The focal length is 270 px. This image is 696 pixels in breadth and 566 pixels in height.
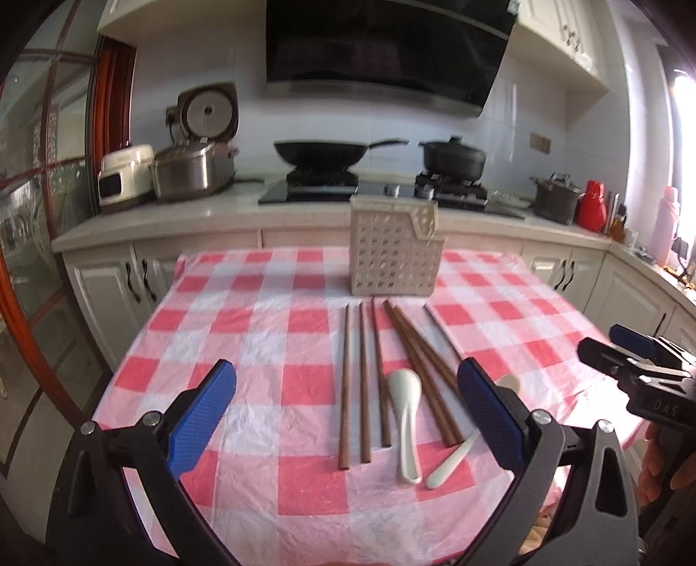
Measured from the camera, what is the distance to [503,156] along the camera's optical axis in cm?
110.0

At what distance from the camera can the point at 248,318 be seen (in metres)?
0.369

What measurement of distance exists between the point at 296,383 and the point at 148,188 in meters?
0.914

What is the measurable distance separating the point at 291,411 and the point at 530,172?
1.606 meters

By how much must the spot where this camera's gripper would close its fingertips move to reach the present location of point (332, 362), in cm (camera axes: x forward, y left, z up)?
(17.4, 1.6, -5.4)

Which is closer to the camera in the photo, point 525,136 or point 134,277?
point 134,277

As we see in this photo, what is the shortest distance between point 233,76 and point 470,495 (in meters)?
1.368

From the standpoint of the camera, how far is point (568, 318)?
0.391m

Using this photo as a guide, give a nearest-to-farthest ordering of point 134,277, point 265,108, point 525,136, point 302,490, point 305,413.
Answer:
point 302,490 → point 305,413 → point 134,277 → point 265,108 → point 525,136

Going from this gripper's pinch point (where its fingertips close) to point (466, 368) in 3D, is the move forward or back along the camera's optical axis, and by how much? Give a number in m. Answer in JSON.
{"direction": "back", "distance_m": 0.026}

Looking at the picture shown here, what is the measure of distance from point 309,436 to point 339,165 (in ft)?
2.381

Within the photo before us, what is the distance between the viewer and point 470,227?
616mm

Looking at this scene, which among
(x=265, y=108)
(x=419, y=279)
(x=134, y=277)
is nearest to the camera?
(x=419, y=279)

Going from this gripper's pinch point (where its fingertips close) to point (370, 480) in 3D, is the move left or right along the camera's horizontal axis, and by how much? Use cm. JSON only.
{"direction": "right", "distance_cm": 2.0}

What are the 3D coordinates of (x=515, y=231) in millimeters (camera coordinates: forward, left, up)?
(638, -472, 155)

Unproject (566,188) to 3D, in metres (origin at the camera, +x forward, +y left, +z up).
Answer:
(0.704, -0.820, 0.366)

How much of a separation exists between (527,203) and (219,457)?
121.7 cm

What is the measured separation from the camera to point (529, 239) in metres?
0.681

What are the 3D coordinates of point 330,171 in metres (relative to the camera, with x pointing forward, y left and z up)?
(0.757, 0.049, 0.346)

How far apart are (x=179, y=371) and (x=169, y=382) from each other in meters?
0.020

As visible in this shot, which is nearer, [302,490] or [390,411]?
[302,490]

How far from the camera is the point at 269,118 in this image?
3.031 ft

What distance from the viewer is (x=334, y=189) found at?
75.2cm

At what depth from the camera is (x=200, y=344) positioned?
0.312 m

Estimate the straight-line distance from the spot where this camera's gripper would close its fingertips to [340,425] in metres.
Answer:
0.138

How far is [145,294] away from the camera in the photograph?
24.20 inches

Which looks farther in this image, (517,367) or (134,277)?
(134,277)
